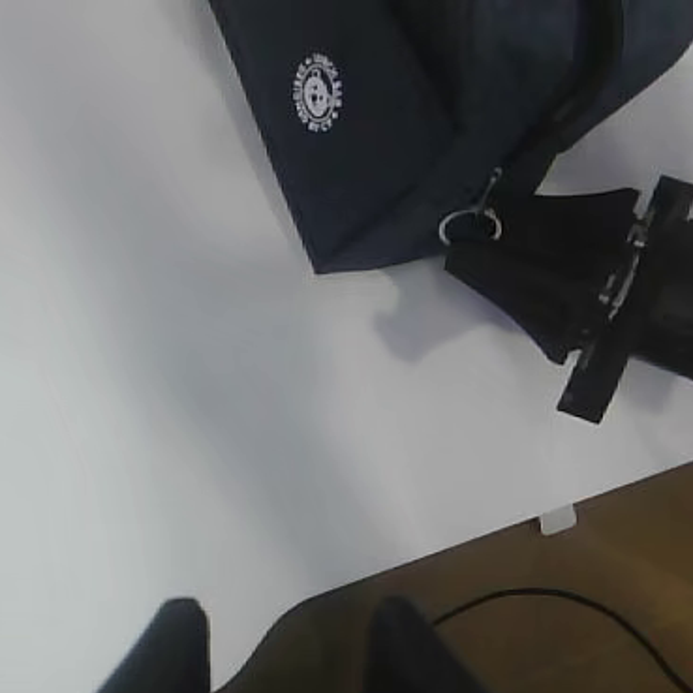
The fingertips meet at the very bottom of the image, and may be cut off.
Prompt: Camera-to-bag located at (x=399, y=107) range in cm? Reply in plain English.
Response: Seen from the camera, the bag located at (x=399, y=107) lies at a depth of 40.9 centimeters.

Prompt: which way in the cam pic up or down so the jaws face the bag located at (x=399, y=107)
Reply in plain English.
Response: As shown by the wrist cam, the gripper reaches the bag located at (x=399, y=107) in aim by moving up.

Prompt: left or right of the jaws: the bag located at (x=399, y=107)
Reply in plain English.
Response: Aligning the TCP with the bag located at (x=399, y=107) requires a shift to the right.

